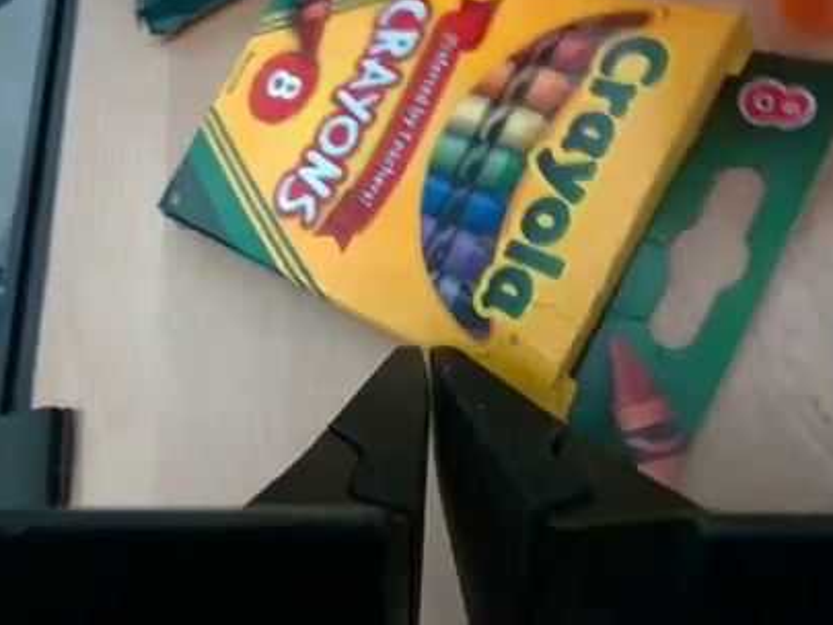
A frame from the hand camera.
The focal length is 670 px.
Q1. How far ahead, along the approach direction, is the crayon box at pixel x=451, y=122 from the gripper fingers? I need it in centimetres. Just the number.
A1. 2.3

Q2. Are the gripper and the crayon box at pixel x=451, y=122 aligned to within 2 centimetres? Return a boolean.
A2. False

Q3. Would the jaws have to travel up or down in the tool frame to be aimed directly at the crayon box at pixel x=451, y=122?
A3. up

